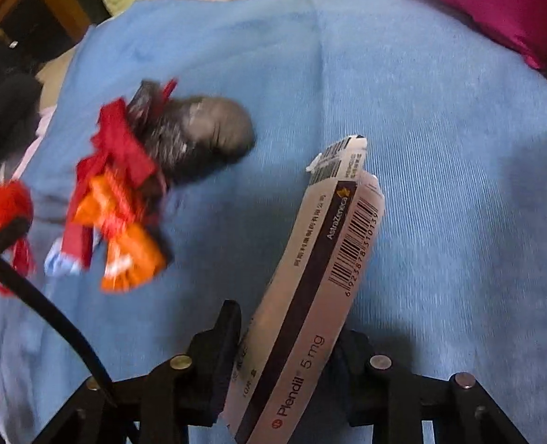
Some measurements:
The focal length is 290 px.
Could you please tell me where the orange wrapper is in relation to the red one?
The orange wrapper is next to the red wrapper, on the blue cloth.

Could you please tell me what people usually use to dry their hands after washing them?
A towel.

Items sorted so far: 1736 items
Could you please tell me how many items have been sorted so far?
1736 items.

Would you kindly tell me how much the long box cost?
Sorry, I can't tell its price from the photo.

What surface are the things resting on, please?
A blue fabric surface.

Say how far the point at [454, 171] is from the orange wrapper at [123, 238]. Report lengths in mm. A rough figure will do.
190

